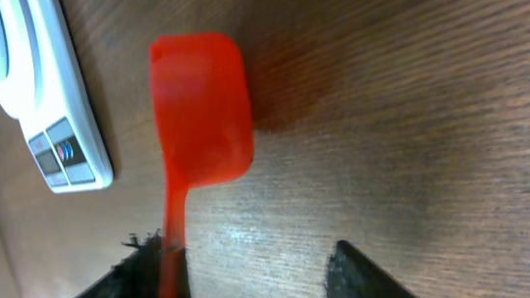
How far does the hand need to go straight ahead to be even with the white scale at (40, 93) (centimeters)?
Looks like 18.2 cm.
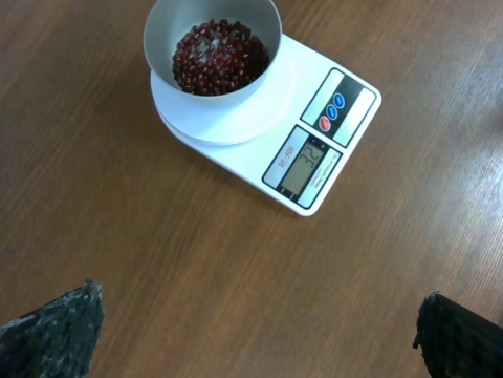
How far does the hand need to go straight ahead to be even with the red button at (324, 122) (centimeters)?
Looks like 26.8 cm.
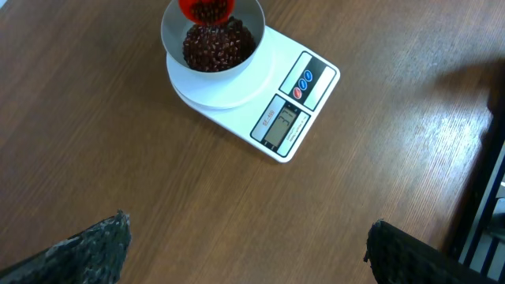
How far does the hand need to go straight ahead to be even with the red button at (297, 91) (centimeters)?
Looks like 26.8 cm.
